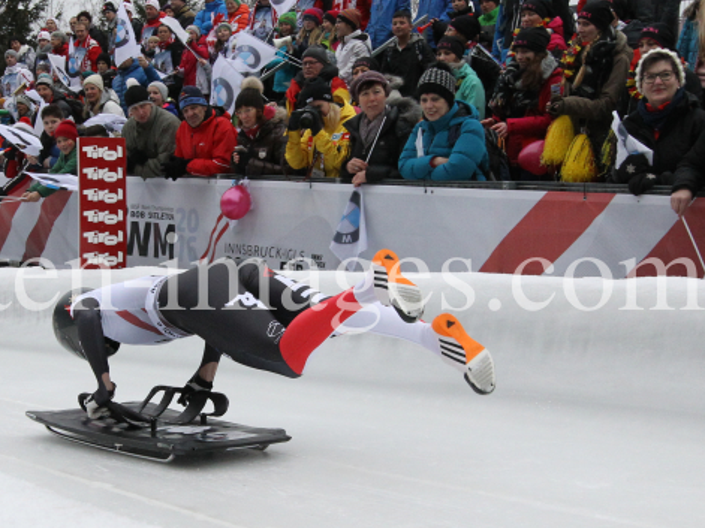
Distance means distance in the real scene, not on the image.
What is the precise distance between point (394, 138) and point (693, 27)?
1.68 m

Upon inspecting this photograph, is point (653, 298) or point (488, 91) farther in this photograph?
point (488, 91)

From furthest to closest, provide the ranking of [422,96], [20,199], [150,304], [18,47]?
[18,47] → [20,199] → [422,96] → [150,304]

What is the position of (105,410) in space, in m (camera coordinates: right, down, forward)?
(-0.84, 0.50, 3.48)

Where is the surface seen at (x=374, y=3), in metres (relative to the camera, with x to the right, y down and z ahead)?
(0.17, -2.13, 8.61)

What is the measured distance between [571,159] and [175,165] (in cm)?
309

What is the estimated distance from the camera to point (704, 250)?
453 centimetres

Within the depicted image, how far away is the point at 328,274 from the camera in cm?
500

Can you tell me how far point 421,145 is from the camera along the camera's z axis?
5.90m

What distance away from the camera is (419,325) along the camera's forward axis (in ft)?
9.81

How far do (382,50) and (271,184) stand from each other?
1.70m

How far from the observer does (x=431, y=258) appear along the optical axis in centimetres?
550

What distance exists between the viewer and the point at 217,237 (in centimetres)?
689

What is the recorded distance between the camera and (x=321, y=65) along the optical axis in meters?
7.58

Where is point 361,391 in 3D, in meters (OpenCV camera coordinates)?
(0.03, 0.52, 4.29)

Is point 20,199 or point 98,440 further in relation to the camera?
point 20,199

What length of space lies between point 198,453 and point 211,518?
0.54 metres

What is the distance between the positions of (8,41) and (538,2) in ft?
75.2

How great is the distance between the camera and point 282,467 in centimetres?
310

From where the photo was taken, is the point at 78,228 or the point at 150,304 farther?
the point at 78,228

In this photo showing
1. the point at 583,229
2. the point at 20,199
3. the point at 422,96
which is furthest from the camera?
the point at 20,199

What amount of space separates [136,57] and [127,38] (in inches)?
10.3

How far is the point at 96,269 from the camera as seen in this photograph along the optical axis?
603 centimetres
